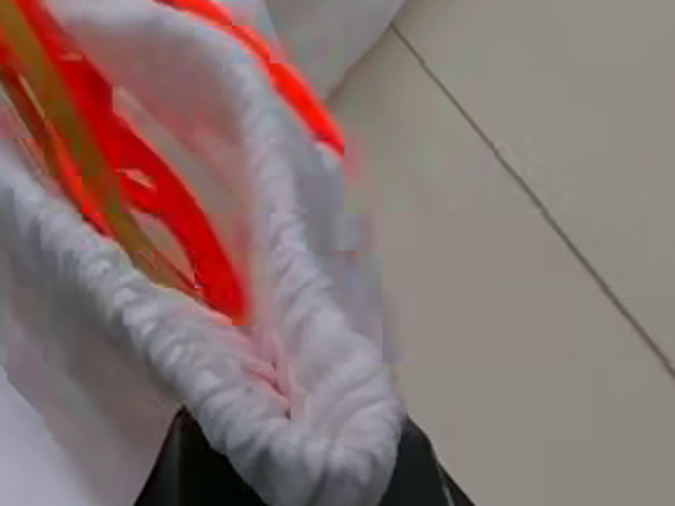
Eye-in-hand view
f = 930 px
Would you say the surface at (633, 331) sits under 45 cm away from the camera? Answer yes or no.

Yes

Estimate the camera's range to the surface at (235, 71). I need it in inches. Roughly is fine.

4 in

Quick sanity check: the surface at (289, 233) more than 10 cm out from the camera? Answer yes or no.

No

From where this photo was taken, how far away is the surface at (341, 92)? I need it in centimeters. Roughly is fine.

32 cm

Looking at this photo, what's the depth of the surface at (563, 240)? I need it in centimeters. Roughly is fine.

31 cm

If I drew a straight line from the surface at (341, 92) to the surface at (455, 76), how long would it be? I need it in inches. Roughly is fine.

2 in

